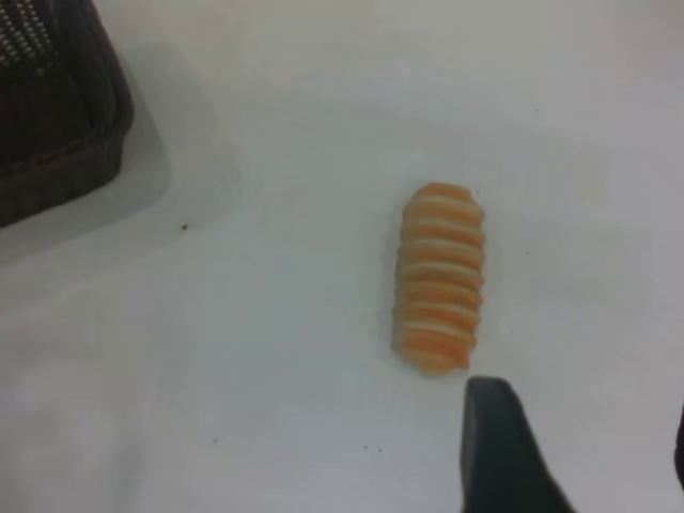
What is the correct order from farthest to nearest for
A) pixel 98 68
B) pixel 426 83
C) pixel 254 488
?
pixel 426 83 > pixel 98 68 > pixel 254 488

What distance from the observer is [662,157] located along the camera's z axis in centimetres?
55.1

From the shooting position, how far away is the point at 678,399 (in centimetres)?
46.8

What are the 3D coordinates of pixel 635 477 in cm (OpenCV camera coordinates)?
(20.4, 14.7, 44.7)

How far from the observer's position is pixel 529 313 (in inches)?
19.58

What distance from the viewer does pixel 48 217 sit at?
0.543 metres

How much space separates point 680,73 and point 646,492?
0.368m

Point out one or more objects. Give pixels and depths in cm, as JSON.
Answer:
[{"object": "bread", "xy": [439, 277], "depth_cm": 46.7}]

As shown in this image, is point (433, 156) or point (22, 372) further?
point (433, 156)

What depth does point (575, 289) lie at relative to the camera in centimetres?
50.4

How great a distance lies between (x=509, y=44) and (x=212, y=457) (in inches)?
17.49

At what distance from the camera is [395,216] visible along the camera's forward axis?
0.535 m

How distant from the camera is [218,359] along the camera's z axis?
48.9 cm

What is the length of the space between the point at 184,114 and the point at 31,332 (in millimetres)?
225

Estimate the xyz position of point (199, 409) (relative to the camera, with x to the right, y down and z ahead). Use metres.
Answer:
(-0.100, 0.108, 0.474)

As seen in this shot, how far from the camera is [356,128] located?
572 millimetres

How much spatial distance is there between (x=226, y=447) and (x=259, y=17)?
401 mm

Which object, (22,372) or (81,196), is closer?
(22,372)
